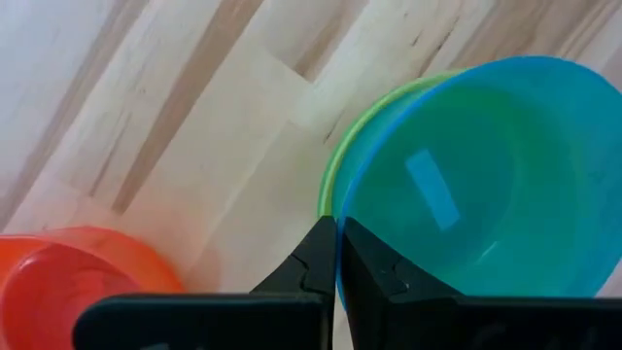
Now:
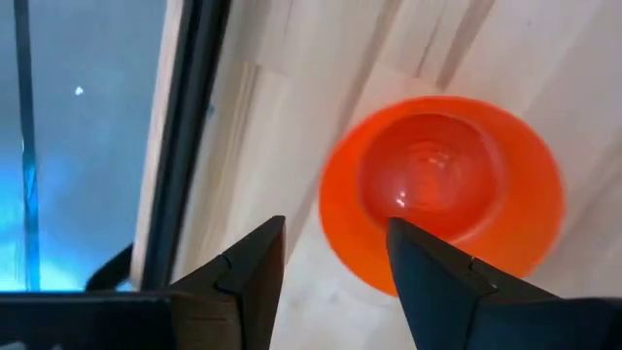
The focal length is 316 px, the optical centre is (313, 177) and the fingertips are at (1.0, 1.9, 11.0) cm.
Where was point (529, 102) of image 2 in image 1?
[206, 240]
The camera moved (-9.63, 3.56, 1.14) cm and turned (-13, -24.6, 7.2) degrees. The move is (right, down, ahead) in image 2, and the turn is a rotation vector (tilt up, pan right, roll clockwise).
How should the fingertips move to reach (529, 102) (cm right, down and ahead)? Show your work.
Same point in image 1: (206, 240)
Lens distortion: small
With the camera's turn undone = (206, 240) rotated by (13, 24.6, -7.2) degrees = (350, 169)
Parallax in x = 350 − 529 = -179 px
Pixels from centre = 350 − 313 = 37 px
Depth = (focal length × move right − pixels from centre × move ahead) ÷ parallax = (316 × (-9.63) − 37 × 1.14) ÷ (-179) = (-3043.08 − 42.18) ÷ (-179) = -3085.26 ÷ (-179) = 17.2 cm
Right of the camera ≈ 11.9 cm
Down from the camera ≈ -4.2 cm
Offset = (right, down, depth) − fingertips = (11.9, -4.2, 17.2) − (1.0, 1.9, 11.0) = (10.9, -6.1, 6.2) cm
If I closed now, would that point be between the fingertips? no
